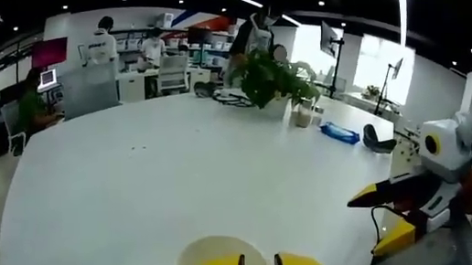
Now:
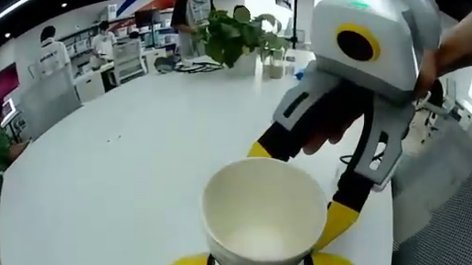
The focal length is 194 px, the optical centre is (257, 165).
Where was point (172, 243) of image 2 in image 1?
[160, 250]
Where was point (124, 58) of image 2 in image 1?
[170, 69]
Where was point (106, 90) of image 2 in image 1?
[146, 96]
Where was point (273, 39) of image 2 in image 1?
[306, 88]
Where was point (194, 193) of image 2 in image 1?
[191, 216]
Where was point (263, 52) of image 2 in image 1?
[295, 99]
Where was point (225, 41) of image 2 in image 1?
[259, 82]
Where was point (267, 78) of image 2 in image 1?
[293, 125]
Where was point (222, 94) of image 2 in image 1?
[246, 133]
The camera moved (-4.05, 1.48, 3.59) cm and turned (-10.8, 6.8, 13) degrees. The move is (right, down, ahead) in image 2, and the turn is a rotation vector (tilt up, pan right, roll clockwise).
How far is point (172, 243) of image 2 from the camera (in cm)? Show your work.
Same point in image 1: (160, 250)
Lens distortion: too large to triangulate
Estimated depth ≈ 21.4 cm
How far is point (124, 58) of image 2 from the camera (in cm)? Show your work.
Same point in image 1: (170, 69)
Lens distortion: too large to triangulate
Estimated depth ≈ 200.0 cm
